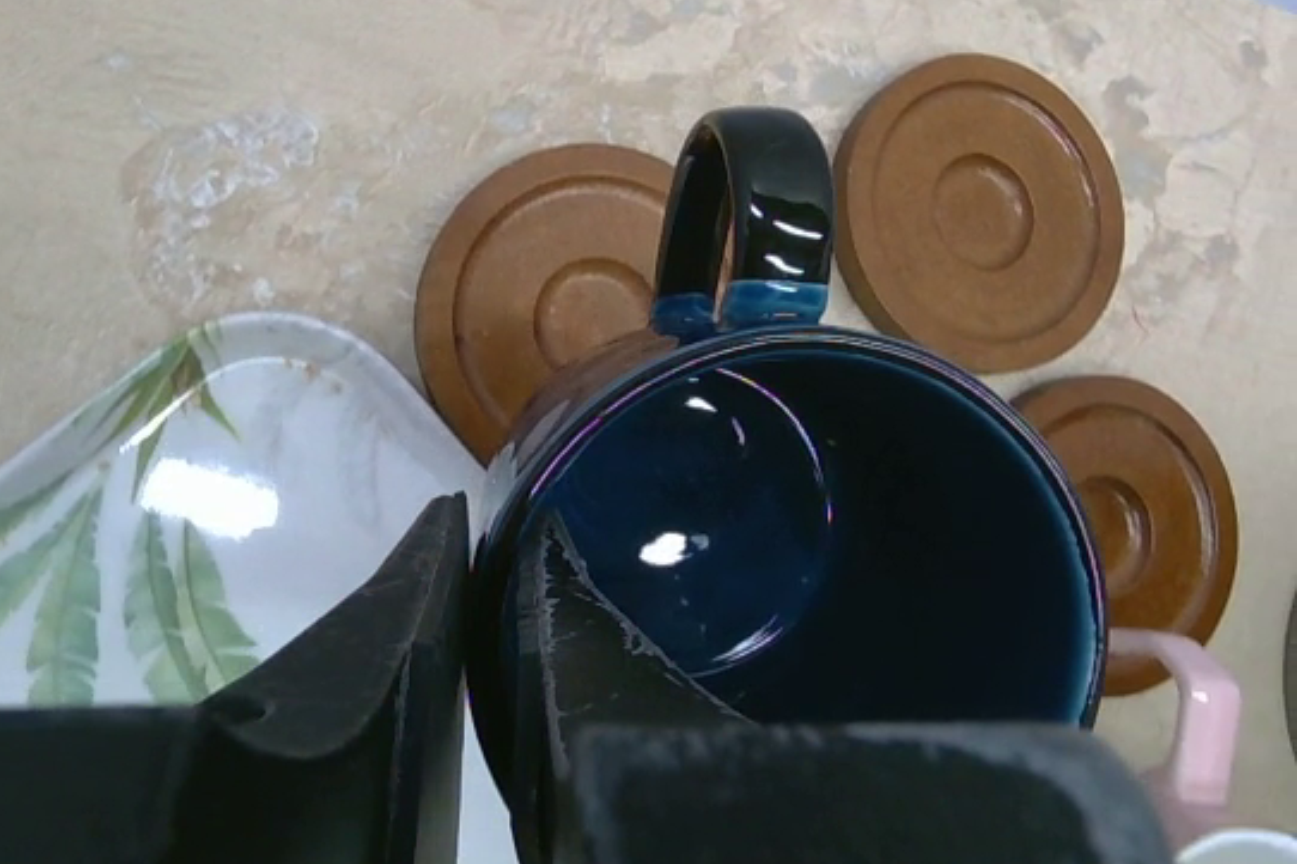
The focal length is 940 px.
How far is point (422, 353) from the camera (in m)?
0.268
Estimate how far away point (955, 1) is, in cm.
33.0
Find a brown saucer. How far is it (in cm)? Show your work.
Pixel: (1140, 460)
Edges: (1093, 376), (1207, 634)
Span in pixels = √((1207 - 1093)² + (634 - 376)²) = 282 px
Physical span ≈ 10.0 cm
Depth = focal length × physical span / span in pixels = 940 × 10.0 / 282 = 33.3 cm
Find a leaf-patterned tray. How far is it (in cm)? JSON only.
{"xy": [209, 503], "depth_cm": 25.7}
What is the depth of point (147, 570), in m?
0.252
